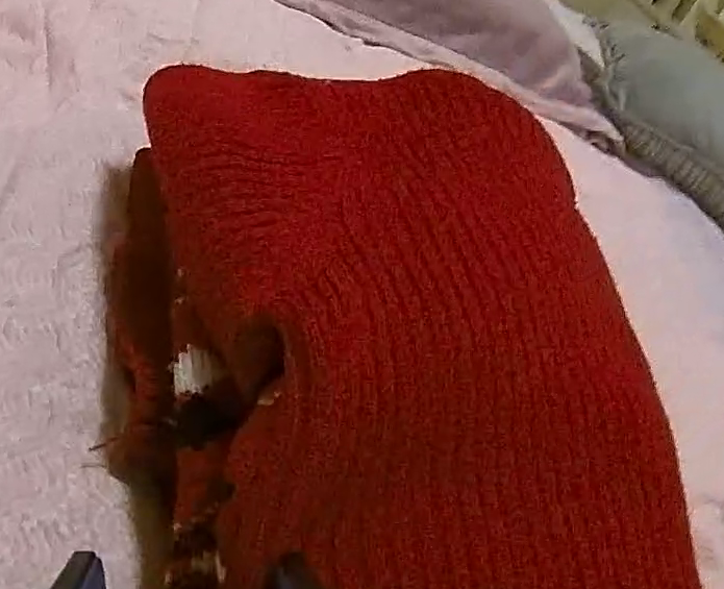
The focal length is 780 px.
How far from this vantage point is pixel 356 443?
0.18m

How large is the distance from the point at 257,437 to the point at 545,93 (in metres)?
0.67

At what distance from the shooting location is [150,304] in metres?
0.25

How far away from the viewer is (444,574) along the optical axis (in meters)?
0.17

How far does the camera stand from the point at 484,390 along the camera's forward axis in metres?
0.20

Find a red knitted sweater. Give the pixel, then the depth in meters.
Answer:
(416, 341), 0.203 meters

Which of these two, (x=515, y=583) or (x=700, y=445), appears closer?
(x=515, y=583)

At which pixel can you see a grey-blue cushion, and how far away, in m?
(718,132), 0.783 m

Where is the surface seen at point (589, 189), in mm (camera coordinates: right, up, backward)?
(198, 93, -648)

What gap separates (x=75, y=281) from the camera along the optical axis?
0.825ft

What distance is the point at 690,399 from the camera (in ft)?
1.52

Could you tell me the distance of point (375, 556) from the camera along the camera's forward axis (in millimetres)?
170

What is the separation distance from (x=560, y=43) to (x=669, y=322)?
0.36 meters

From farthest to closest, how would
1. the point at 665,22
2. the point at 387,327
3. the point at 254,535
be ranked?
the point at 665,22 > the point at 387,327 > the point at 254,535

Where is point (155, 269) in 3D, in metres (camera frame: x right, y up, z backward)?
(-0.071, 0.009, -0.260)

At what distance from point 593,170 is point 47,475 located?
0.61 m

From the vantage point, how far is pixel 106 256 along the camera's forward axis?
26.9cm

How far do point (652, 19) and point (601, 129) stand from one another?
4.634 ft

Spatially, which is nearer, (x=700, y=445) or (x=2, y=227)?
(x=2, y=227)
